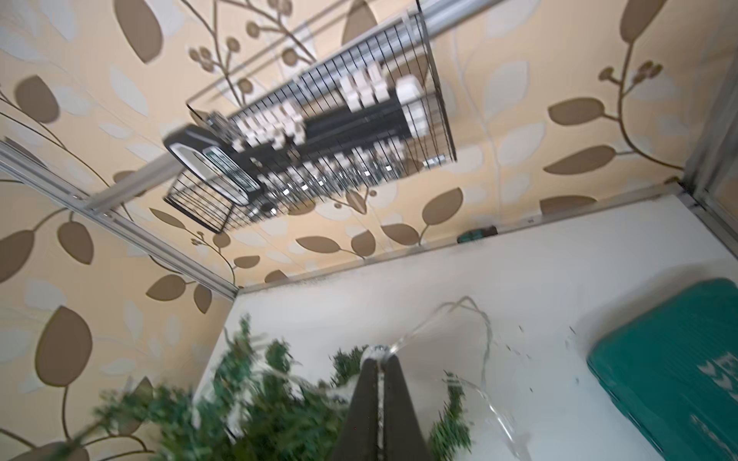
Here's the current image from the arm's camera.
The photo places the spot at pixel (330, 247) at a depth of 681 millimeters.
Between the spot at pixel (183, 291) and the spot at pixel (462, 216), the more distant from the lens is the spot at pixel (183, 291).
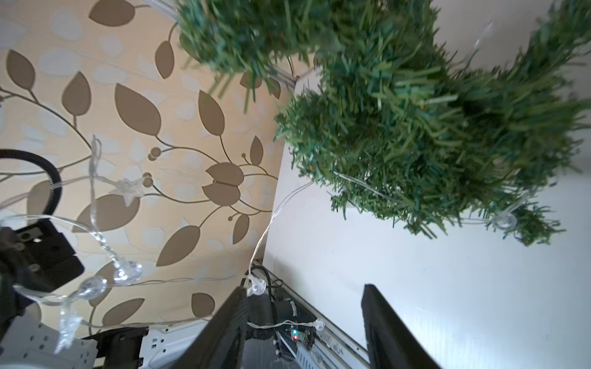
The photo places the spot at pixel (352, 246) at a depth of 462 millimeters.
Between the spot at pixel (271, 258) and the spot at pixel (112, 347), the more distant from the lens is the spot at pixel (271, 258).
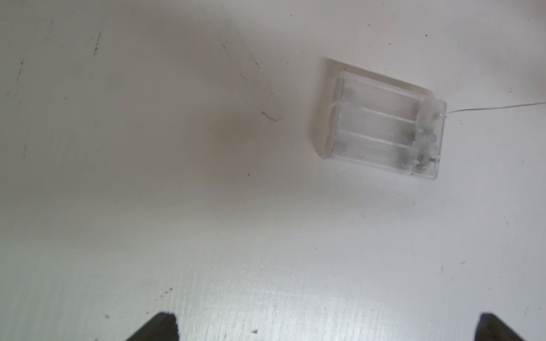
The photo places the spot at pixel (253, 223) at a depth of 189 millimeters.
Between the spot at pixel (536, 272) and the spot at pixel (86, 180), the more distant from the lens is the spot at pixel (536, 272).
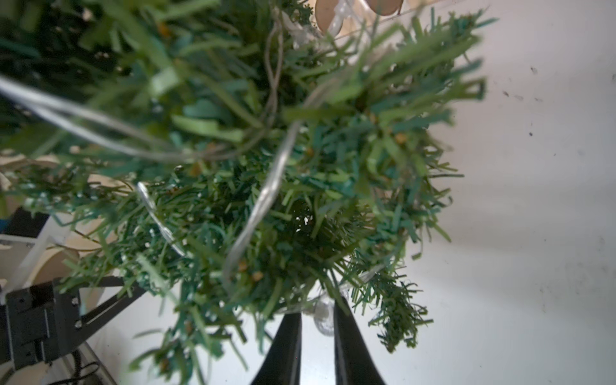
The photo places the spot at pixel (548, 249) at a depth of 192 millimeters.
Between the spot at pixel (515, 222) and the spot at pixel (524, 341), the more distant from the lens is the spot at pixel (515, 222).
